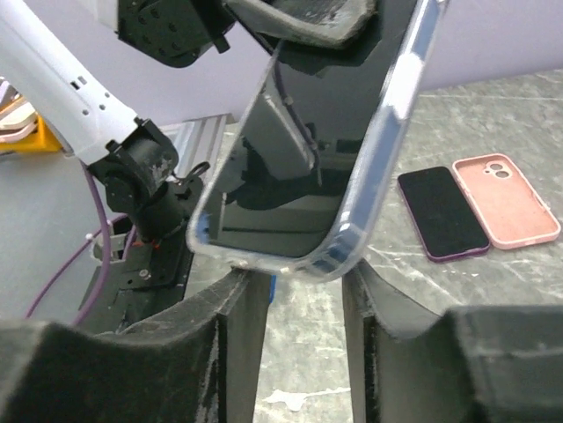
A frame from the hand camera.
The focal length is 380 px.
distance camera the pink case
In cm, please. Answer in JSON.
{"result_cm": 43.8}

Give the 3D distance separating the dark screen seen at (311, 168) and point (430, 298). In cm, please. Answer in JSON.
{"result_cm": 32.3}

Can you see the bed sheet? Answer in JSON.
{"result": false}

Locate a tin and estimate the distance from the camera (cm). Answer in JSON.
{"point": null, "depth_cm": null}

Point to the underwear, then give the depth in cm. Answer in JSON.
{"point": null, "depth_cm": null}

